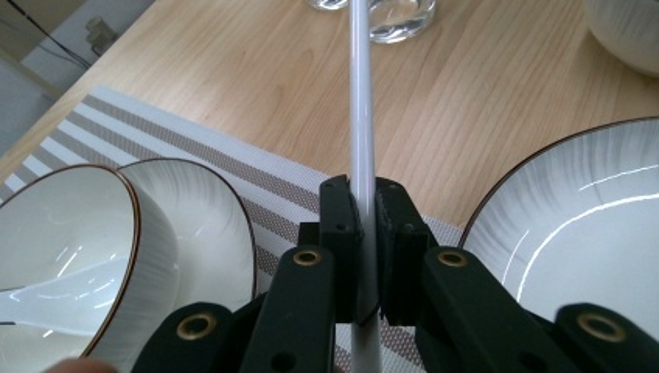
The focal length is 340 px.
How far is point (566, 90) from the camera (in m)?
0.20
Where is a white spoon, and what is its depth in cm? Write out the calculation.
Position in the image: (62, 305)
Edges: (60, 277), (76, 334)
Size in pixels = √((76 - 60)² + (334 - 277)²) = 59 px
Actual size ≈ 3.2 cm
Distance = focal length · actual size / size in pixels = 340 · 3.2 / 59 = 18.4 cm
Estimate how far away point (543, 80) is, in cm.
20.8
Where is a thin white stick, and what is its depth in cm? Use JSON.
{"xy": [364, 179], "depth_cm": 8.7}
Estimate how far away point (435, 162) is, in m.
0.20
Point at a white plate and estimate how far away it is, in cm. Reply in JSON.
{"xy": [561, 235], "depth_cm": 15.2}
